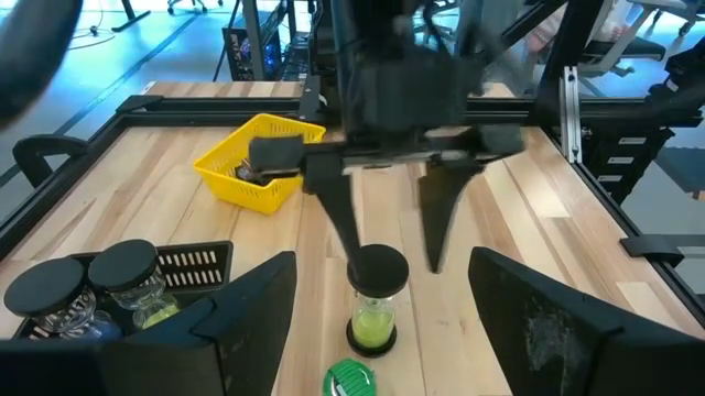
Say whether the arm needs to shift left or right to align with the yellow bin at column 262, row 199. Left, no doubt.
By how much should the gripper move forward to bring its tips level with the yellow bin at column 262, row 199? Approximately 302 mm.
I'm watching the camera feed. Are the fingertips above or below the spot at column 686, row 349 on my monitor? In the image, the fingertips are above the spot at column 686, row 349.
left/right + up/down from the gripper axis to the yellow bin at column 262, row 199 Move 121 mm left and 87 mm down.
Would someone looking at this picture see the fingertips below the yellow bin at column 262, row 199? Yes.
